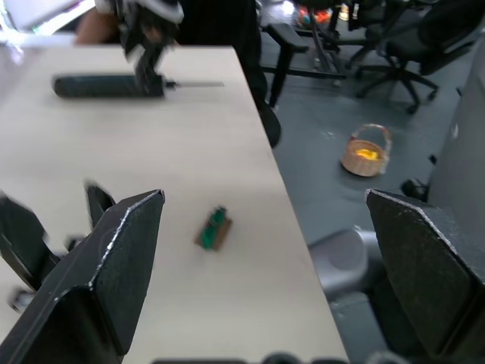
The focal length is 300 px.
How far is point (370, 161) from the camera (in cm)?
132.2
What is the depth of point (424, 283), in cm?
6.9
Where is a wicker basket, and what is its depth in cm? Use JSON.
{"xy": [361, 166], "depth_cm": 135.3}
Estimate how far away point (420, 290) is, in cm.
7.1
